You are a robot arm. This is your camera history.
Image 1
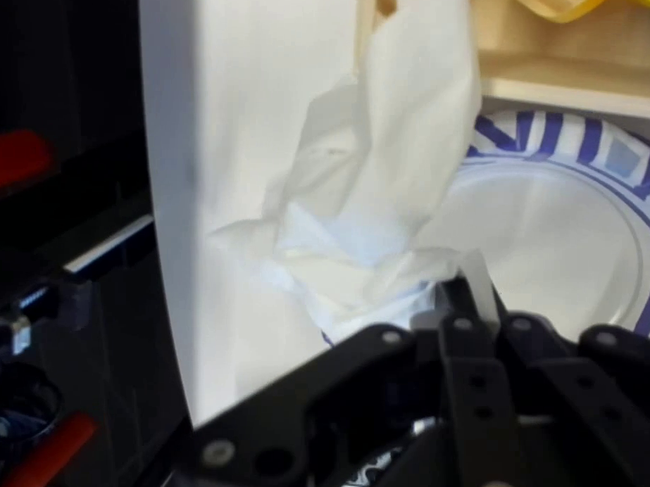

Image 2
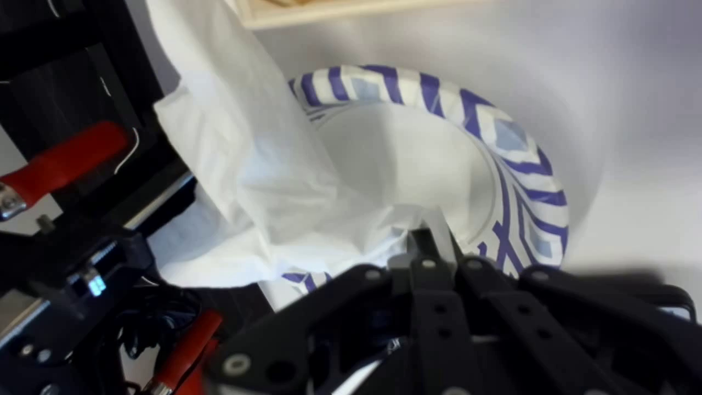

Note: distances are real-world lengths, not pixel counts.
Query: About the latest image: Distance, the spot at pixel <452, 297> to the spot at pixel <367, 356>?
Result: Close to 3.5 cm.
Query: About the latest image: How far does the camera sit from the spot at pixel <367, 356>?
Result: I'd say 11.8 cm.
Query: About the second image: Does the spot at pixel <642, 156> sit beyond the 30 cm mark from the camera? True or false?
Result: false
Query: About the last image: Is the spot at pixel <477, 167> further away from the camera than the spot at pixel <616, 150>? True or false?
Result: true
